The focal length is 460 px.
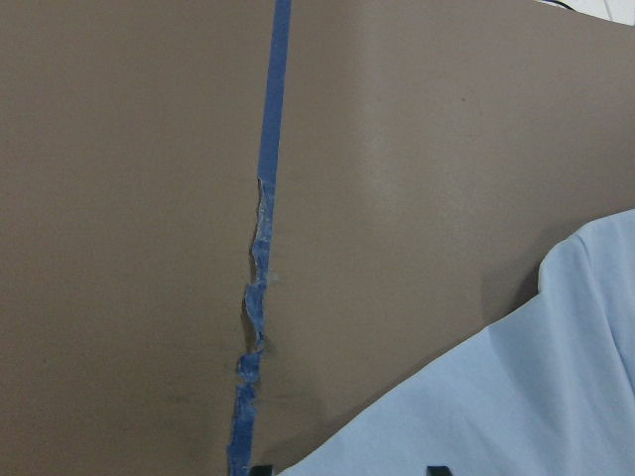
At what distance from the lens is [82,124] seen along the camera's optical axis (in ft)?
0.754

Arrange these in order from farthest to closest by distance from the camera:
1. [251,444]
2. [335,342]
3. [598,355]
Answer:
[598,355] → [335,342] → [251,444]

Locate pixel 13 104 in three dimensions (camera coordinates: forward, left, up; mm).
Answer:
(226, 150, 67)

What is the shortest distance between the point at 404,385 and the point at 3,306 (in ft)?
0.574

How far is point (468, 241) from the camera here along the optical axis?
254 millimetres

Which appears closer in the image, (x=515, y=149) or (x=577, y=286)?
(x=577, y=286)

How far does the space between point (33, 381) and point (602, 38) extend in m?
0.436

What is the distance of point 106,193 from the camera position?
21.8 cm

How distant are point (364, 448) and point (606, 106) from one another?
11.52 inches

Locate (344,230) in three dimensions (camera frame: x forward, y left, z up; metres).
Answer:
(0.239, -0.014, 0.005)

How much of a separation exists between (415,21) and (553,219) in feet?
0.533

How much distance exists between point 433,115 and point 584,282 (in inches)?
5.13

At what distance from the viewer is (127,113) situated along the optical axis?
0.780 ft

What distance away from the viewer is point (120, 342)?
0.193 meters

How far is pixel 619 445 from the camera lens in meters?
0.224

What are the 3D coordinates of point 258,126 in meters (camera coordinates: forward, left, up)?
(0.253, 0.033, 0.063)

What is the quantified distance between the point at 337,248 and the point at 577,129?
7.83 inches

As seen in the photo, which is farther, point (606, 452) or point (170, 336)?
point (606, 452)

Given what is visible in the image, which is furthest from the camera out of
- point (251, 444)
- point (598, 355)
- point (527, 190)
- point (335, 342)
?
point (527, 190)

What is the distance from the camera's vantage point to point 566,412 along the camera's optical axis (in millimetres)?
225

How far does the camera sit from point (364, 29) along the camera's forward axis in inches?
11.90

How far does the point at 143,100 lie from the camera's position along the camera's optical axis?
0.798 ft

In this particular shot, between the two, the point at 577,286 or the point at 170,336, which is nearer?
the point at 170,336
